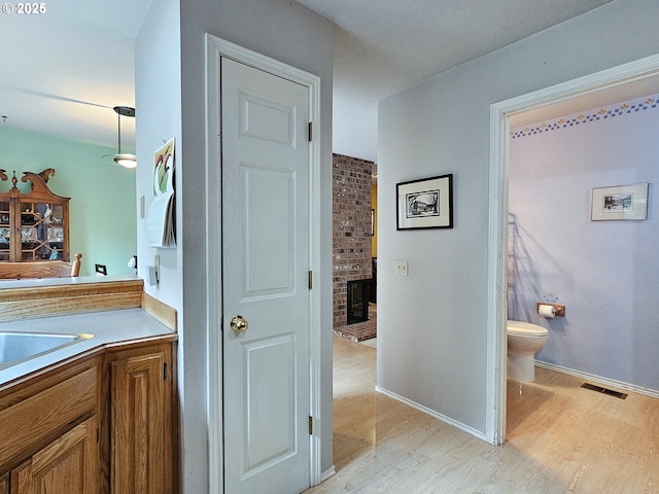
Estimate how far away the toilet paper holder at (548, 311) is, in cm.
312.7
